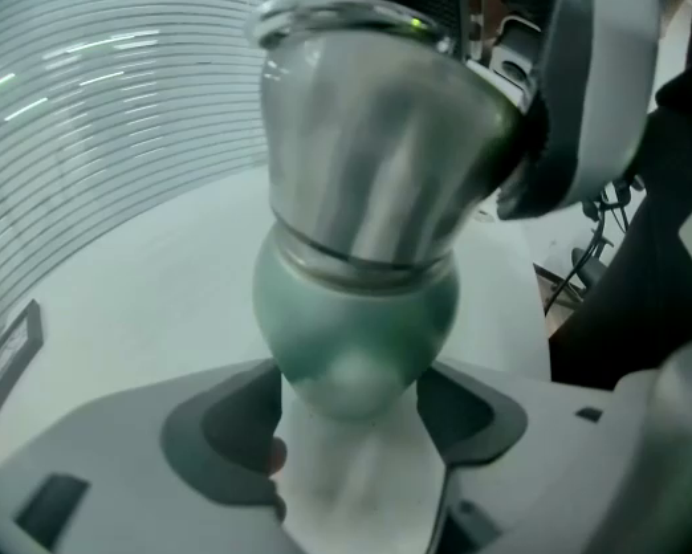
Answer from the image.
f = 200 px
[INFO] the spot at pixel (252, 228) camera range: 24.2 cm.
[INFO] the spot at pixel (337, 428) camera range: 10.3 cm.
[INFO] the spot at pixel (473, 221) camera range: 29.1 cm.
